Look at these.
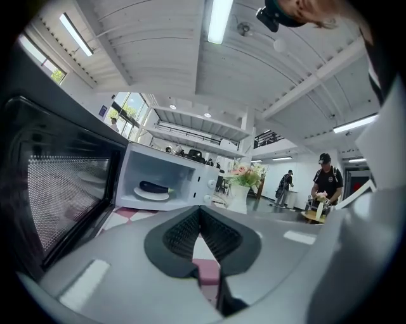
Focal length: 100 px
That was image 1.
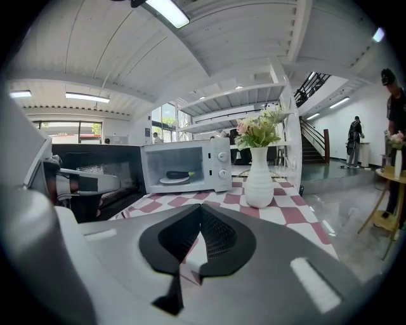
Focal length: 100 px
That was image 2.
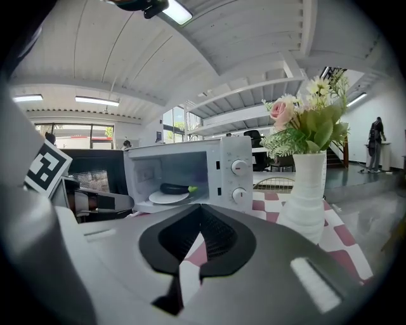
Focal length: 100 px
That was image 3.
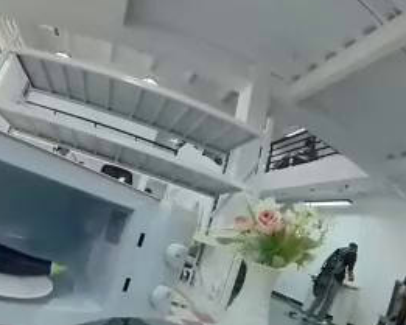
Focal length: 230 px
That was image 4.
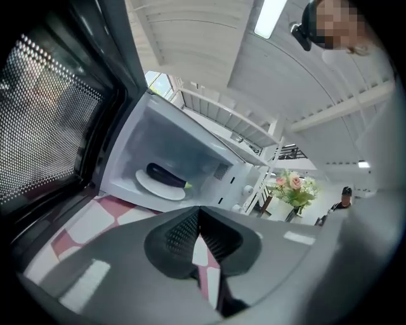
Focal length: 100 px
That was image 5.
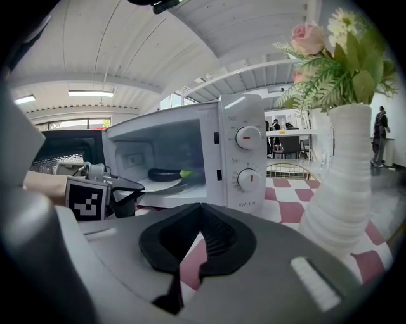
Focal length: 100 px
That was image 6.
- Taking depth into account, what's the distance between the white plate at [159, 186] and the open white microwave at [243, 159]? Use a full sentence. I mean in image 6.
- The Euclidean distance from the white plate at [159, 186] to the open white microwave at [243, 159] measures 0.22 metres.
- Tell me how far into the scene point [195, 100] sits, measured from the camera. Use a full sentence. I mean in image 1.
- The picture puts point [195, 100] at a depth of 2.13 metres.
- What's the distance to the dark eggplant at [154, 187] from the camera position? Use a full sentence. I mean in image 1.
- Measured from the camera, the dark eggplant at [154, 187] is 0.40 metres away.
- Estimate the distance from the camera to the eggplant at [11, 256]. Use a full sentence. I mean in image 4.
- The range from the camera to the eggplant at [11, 256] is 0.25 metres.
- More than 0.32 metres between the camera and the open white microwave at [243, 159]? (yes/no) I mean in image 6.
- no
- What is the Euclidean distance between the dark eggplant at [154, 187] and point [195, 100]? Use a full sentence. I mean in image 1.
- In the real scene, the dark eggplant at [154, 187] and point [195, 100] are separated by 2.35 metres, point to point.
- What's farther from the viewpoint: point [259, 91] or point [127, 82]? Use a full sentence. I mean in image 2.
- Of point [259, 91] and point [127, 82], the one farther from the camera is point [127, 82].
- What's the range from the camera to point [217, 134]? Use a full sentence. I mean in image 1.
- The camera is separated from point [217, 134] by 2.06 metres.
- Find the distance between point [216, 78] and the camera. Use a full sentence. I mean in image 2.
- The scene depth at point [216, 78] is 1.81 metres.
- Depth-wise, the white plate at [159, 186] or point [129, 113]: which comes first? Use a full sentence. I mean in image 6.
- Between the white plate at [159, 186] and point [129, 113], the one more in the foreground is the white plate at [159, 186].
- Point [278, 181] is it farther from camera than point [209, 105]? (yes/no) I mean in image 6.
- yes
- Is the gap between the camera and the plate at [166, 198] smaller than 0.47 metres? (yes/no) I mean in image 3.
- yes
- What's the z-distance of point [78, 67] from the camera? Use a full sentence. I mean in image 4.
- The scene depth at point [78, 67] is 1.37 metres.
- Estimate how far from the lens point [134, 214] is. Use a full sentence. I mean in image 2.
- Measured from the camera, point [134, 214] is 0.27 metres away.
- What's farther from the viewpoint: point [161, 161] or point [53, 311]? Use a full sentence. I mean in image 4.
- Looking at point [161, 161] and point [53, 311], the one further back is point [161, 161].
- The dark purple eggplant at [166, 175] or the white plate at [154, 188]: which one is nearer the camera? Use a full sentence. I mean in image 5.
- From the camera's viewpoint, the closer of the dark purple eggplant at [166, 175] and the white plate at [154, 188] is the white plate.
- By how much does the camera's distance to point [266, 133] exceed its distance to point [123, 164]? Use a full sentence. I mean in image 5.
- The difference in camera distance, point [266, 133] minus point [123, 164], is 1.14 metres.
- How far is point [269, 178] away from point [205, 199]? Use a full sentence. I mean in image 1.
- Between point [269, 178] and point [205, 199], the distance is 5.39 metres.
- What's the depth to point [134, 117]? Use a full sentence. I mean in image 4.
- Seen from the camera, point [134, 117] lies at a depth of 1.97 metres.
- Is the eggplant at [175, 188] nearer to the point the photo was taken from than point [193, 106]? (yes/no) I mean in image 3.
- yes
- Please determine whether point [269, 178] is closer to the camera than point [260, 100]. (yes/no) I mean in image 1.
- no
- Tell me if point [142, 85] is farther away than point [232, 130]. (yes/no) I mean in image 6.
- yes
